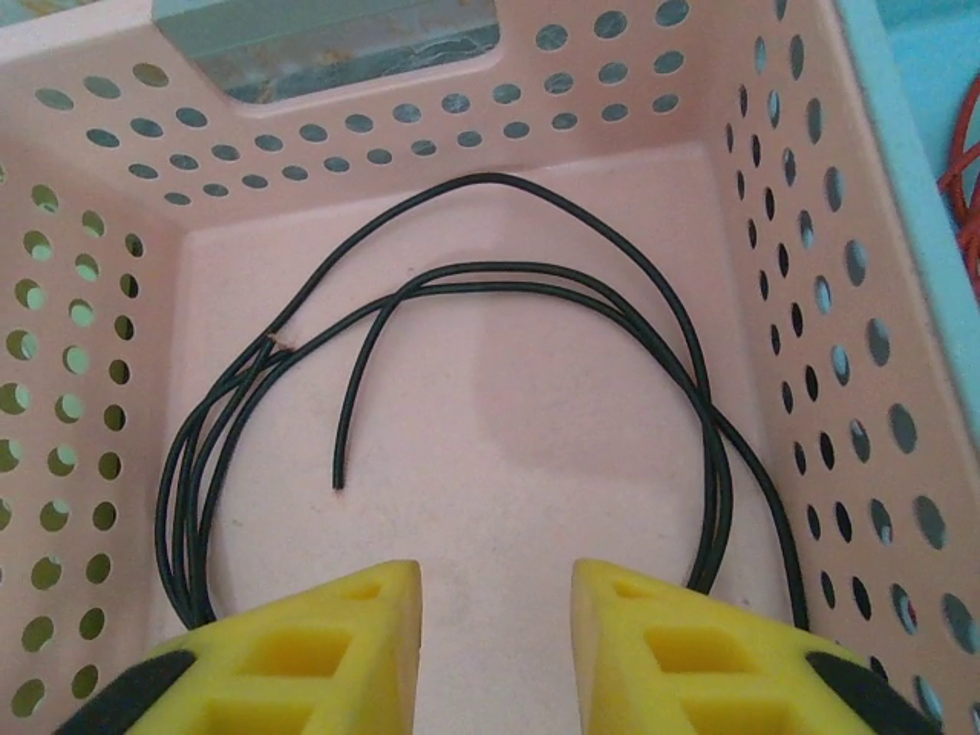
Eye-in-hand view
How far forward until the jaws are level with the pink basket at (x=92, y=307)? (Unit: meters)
Approximately 0.103m
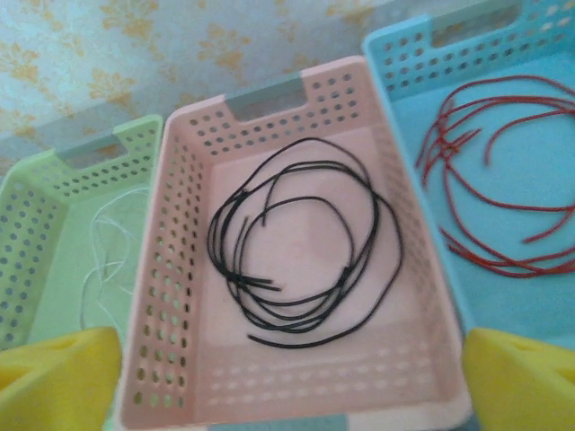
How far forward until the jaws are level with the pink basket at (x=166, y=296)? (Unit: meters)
Approximately 0.160m
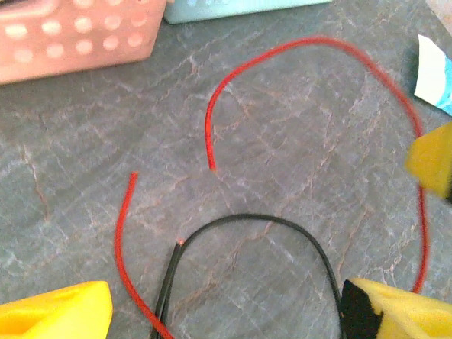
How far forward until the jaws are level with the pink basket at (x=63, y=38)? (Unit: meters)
Approximately 0.095m
